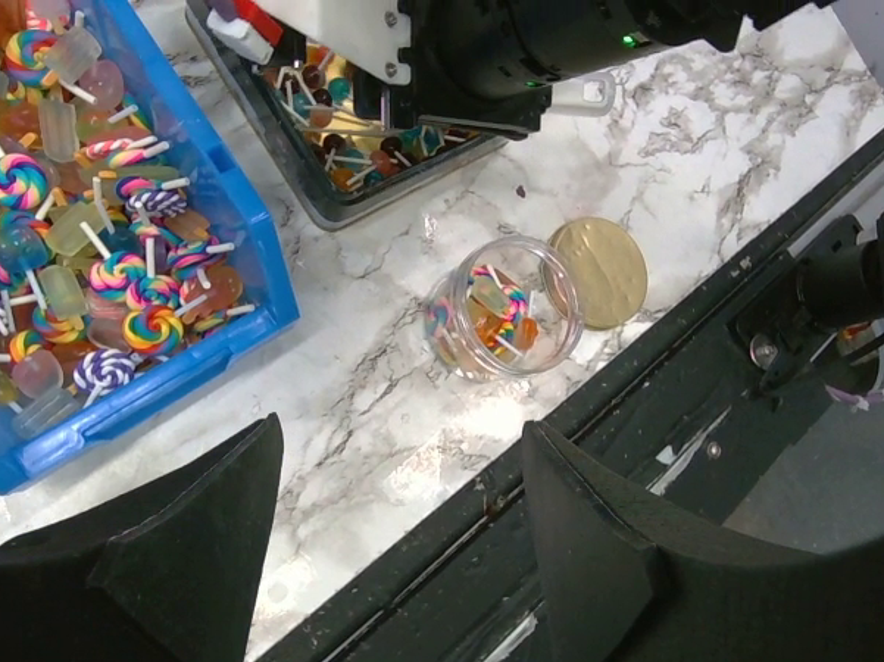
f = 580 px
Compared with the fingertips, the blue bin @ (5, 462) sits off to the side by 166mm to the left.
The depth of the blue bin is 234mm.
